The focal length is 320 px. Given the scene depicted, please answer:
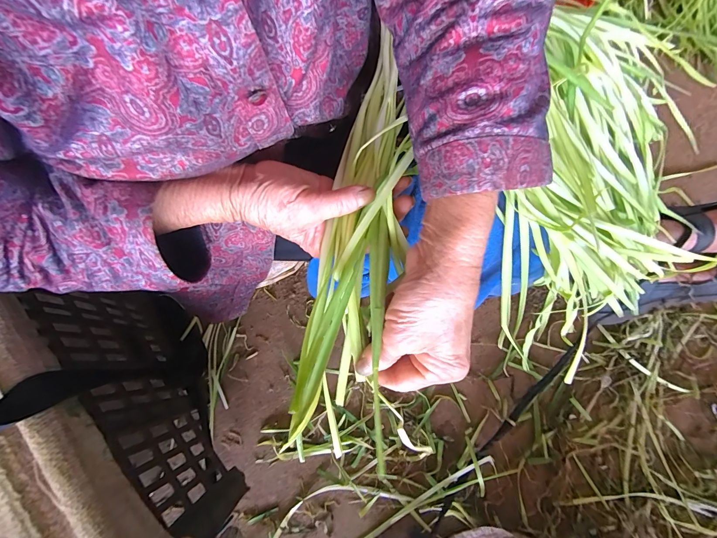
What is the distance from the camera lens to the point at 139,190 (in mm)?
210

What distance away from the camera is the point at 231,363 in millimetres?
529

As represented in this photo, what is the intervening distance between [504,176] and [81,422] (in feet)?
1.209

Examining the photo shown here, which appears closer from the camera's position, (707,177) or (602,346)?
(602,346)

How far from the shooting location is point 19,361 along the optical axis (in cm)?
25.1

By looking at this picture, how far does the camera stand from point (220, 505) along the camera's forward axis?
0.352 m

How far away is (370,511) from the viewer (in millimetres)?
471

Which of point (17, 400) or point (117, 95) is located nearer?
point (117, 95)

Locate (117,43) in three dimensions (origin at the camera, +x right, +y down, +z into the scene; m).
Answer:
(-0.102, -0.095, 0.136)

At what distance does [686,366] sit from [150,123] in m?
0.794

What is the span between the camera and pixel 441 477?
0.483 m

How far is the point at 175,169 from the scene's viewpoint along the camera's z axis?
208mm

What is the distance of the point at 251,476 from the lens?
1.575 ft

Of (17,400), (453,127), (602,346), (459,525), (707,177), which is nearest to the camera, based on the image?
(453,127)

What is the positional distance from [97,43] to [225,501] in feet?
1.396

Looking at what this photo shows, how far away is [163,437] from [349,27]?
0.446m

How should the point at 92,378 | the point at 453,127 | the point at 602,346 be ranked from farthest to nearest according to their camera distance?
the point at 602,346 → the point at 92,378 → the point at 453,127

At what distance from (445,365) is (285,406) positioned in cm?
39.0

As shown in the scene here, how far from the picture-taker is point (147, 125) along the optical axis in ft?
0.557

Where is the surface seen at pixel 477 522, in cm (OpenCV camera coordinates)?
(17.2, 36.5, 46.7)

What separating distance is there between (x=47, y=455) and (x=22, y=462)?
0.034 meters

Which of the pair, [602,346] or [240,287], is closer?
[240,287]

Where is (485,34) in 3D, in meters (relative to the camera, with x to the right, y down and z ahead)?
(0.067, -0.123, 0.170)
